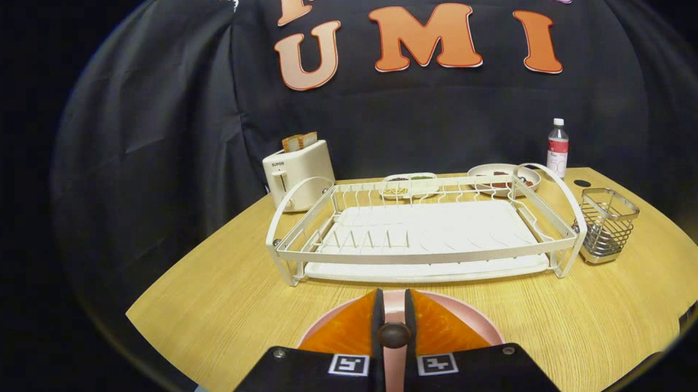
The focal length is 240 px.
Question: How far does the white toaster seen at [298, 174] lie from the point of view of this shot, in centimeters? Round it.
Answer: 54

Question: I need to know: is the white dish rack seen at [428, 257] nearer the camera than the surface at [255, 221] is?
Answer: yep

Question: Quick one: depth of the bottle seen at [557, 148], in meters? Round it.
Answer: 0.42

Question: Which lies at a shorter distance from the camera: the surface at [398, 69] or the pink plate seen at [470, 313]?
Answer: pink plate seen at [470, 313]

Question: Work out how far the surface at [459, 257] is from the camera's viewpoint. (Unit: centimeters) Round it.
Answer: 23

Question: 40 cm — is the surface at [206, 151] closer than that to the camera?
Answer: nope

